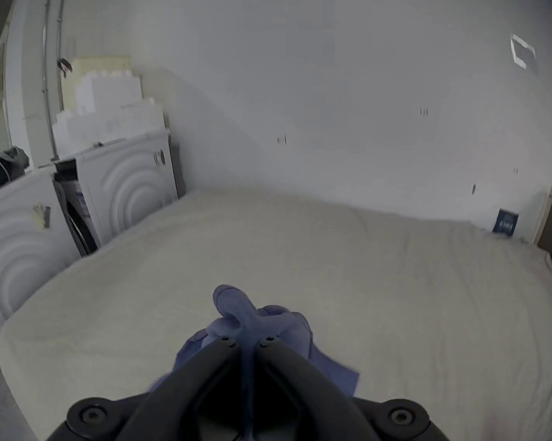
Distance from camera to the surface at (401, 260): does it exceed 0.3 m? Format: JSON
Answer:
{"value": true}
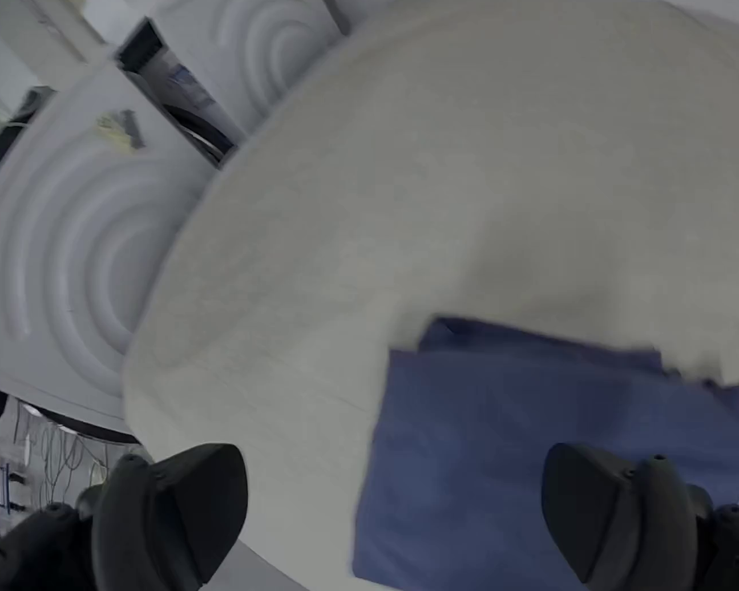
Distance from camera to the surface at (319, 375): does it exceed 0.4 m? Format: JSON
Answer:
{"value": false}
